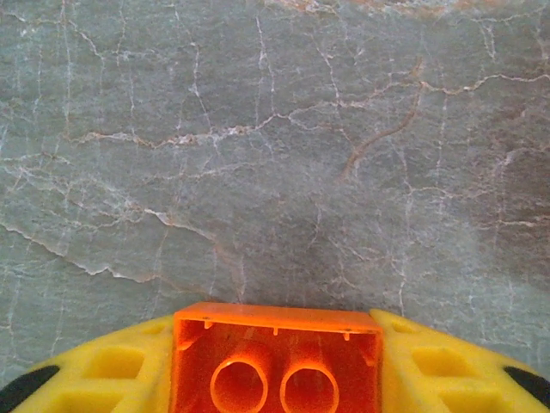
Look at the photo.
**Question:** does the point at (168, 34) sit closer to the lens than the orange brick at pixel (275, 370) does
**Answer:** no

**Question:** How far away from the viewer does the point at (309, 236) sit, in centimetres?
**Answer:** 10.1

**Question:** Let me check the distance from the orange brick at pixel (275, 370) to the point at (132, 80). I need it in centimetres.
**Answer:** 10.0

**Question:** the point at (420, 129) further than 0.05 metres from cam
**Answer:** yes

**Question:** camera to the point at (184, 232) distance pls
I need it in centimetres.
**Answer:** 10.3

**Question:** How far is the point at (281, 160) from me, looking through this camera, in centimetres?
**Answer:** 10.4

